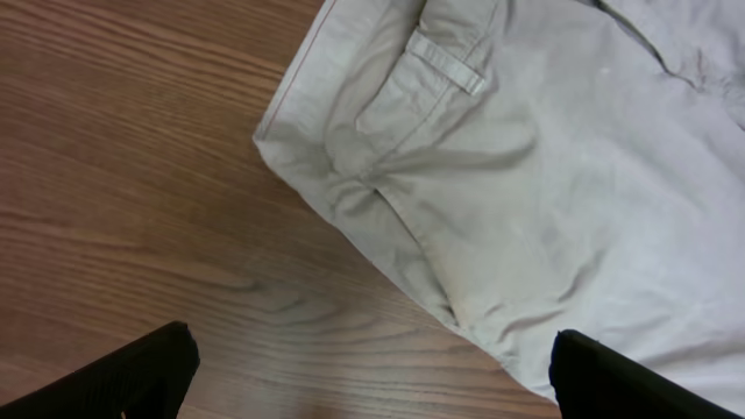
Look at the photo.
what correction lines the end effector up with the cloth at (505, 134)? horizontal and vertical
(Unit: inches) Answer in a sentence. To face the cloth at (505, 134) head-on, the hand should translate 3.8 inches right and 0.0 inches up.
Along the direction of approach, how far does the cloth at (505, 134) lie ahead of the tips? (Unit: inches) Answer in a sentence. Moving straight along its axis, the tool tip reaches the level of the cloth at (505, 134) after 8.0 inches.
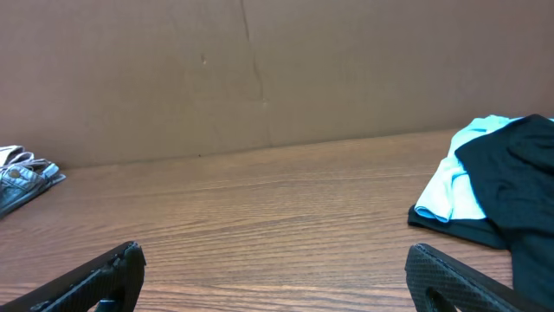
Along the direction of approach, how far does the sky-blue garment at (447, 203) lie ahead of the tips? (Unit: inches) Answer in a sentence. Moving straight along its axis, the tool tip reaches the level of the sky-blue garment at (447, 203) after 8.5 inches.
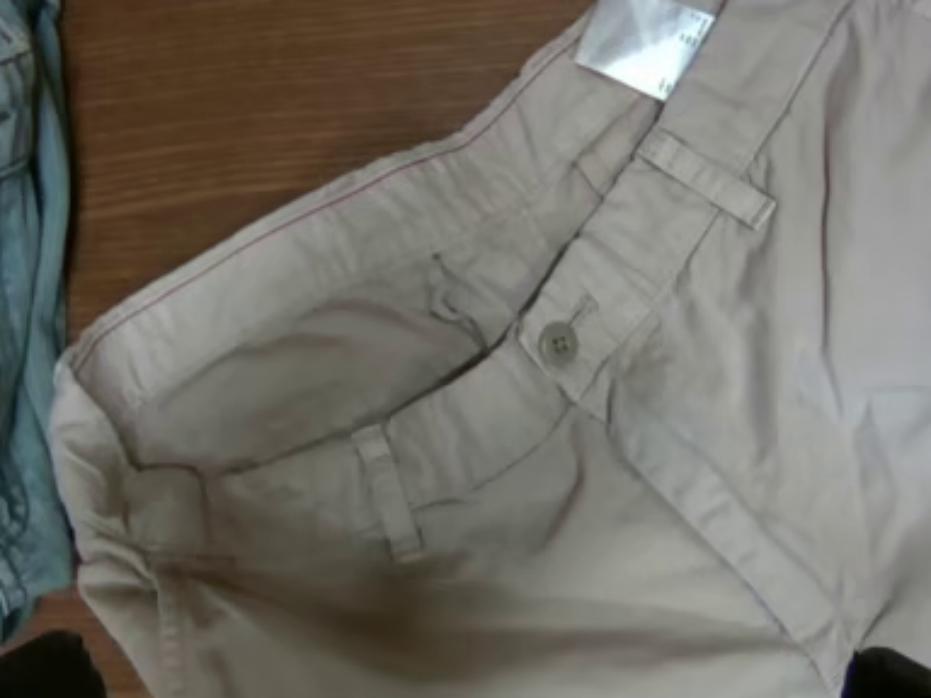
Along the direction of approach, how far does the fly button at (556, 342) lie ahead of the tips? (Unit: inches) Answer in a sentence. Moving straight along its axis, the tool tip reaches the level of the fly button at (556, 342) after 8.9 inches.
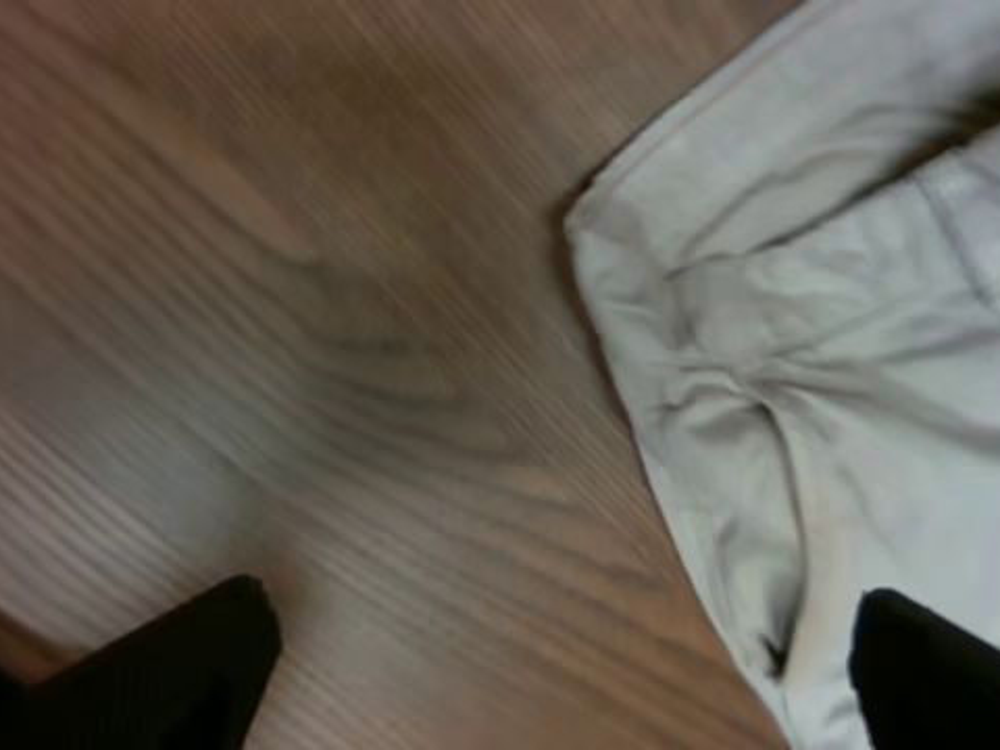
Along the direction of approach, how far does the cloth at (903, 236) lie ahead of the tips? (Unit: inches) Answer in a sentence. Moving straight along its axis, the tool tip reaches the level of the cloth at (903, 236) after 7.3 inches.
